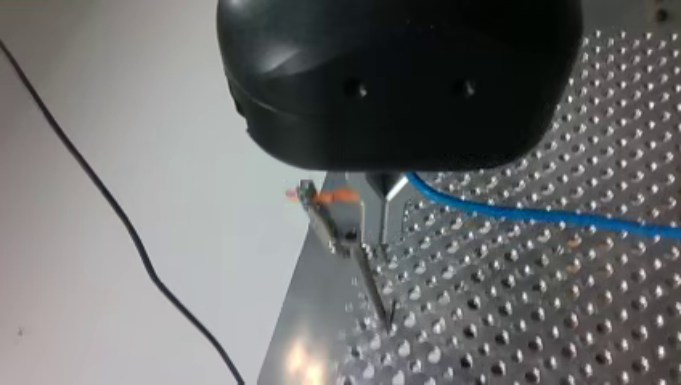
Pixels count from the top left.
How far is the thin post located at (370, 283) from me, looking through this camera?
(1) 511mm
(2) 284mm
2
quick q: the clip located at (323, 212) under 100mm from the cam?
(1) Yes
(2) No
2
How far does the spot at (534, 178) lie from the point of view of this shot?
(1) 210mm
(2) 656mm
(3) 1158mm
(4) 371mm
4
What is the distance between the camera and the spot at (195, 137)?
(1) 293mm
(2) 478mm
2
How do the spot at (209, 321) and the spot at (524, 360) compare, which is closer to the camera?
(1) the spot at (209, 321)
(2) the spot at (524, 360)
2
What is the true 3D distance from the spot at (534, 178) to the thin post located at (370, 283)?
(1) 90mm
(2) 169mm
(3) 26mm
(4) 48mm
2
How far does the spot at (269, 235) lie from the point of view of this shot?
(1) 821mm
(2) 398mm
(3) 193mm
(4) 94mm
2
